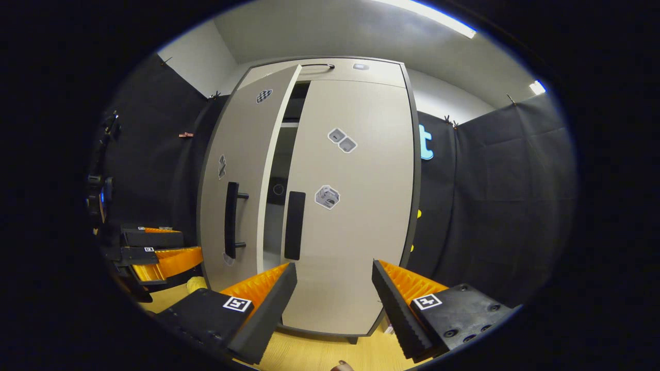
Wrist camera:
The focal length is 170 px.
How far into the scene is the cabinet @ (355, 72), counting from the camera? Answer in cm. A rough figure will do. Just the number.
Answer:
35
Tell me whether the surface at (445, 256) is closer to the camera than the surface at (407, 140). Reply YES or NO.
Answer:
NO
Tell me how far into the scene the surface at (225, 86) sits, measured from the camera. Answer in cm. A rough figure will do. Just the number.
Answer:
92
For this image, determine the depth of the surface at (436, 244). Answer in cm. A rough figure will do. Just the number.
Answer:
79
What's the depth of the surface at (366, 99) in this frame? Answer in cm. A rough figure will do. Just the number.
Answer:
31
Length of the straight line joining the cabinet @ (355, 72) and the surface at (366, 99)? Answer in cm. A rough figure will do. Just the number.
Answer:
15
So how far is the surface at (451, 214) from the surface at (436, 244)? Answer in cm. A rough figure will do. Just the number.
Answer:
23
